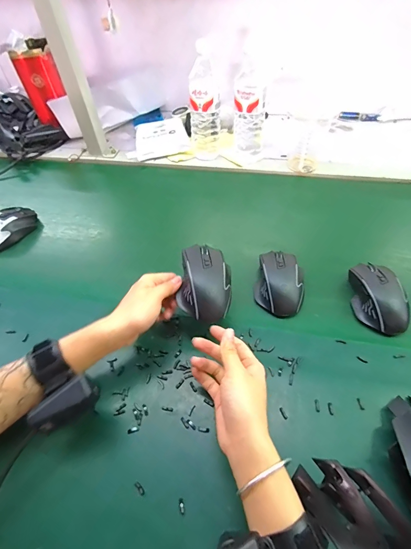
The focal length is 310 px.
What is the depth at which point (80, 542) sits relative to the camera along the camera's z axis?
300mm

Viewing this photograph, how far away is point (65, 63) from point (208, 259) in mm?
549

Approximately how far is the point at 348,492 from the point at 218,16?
35.75 inches

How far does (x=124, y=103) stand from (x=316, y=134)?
50.6 centimetres

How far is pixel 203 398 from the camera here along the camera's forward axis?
383 mm

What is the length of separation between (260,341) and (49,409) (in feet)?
0.867

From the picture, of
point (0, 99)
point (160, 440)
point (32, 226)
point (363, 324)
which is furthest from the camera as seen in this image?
point (0, 99)

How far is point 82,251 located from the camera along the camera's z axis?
58.1 cm

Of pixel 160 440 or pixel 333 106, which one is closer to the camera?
pixel 160 440

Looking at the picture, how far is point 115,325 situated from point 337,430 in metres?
0.277

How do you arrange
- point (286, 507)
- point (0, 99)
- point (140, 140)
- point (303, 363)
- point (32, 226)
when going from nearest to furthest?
point (286, 507), point (303, 363), point (32, 226), point (140, 140), point (0, 99)

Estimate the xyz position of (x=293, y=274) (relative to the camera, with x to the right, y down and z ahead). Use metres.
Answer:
(0.133, 0.000, 0.467)

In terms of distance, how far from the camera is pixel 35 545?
0.989ft

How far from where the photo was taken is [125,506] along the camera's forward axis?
0.319 metres

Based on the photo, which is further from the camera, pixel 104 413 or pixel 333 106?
pixel 333 106

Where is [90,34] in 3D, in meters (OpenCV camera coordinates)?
(-0.302, -0.633, 0.821)

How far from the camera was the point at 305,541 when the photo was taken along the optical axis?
0.804 ft

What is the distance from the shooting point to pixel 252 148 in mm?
714

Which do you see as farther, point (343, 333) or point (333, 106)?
point (333, 106)

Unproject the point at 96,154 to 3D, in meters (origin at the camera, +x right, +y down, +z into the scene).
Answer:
(-0.269, -0.297, 0.769)

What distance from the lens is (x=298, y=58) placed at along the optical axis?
2.529ft

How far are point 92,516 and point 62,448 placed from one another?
7.8 centimetres

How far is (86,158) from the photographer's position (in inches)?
30.66
